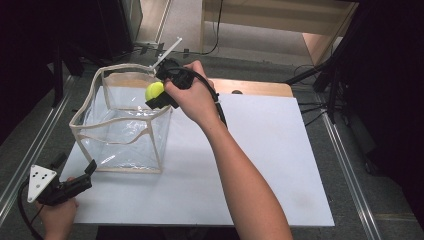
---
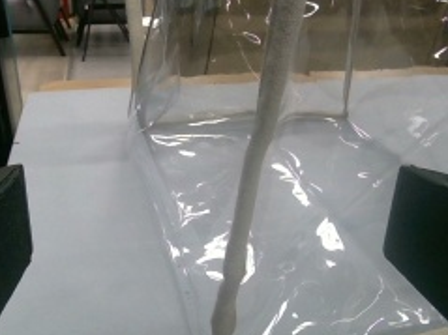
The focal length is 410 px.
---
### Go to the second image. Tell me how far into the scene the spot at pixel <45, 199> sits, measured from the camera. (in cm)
25.6 centimeters.

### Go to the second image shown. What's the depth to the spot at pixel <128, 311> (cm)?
18.5 centimeters.

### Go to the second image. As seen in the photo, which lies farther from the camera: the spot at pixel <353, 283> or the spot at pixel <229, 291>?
The spot at pixel <353, 283>.

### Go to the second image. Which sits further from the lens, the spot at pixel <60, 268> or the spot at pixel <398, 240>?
The spot at pixel <60, 268>.

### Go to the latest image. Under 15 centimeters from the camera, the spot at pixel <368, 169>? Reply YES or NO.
NO.

